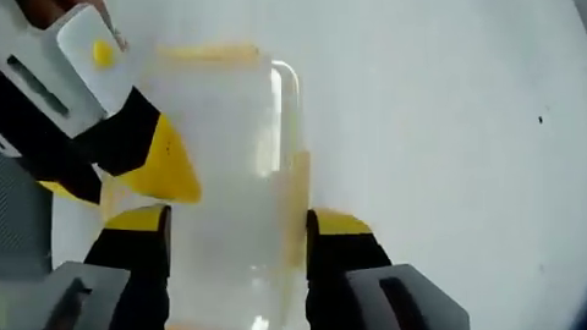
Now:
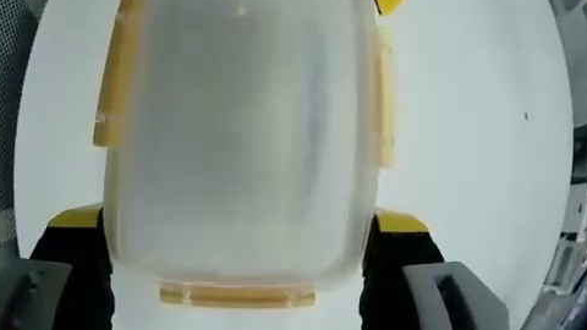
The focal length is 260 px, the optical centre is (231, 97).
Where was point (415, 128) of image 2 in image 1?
[384, 162]
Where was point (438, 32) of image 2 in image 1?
[413, 60]
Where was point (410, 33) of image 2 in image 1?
[376, 69]
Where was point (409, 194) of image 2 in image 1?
[381, 227]
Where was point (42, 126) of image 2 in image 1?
hidden
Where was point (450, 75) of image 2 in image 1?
[429, 101]
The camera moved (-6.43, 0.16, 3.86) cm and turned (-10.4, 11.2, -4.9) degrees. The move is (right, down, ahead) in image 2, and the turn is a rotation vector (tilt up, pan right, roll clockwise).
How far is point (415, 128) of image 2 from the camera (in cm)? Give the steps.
Same point in image 1: (384, 162)
Lens distortion: too large to triangulate
Depth ≈ 16.8 cm
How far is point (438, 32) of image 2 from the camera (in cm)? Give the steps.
Same point in image 1: (413, 60)
Lens distortion: too large to triangulate
Depth ≈ 18.7 cm
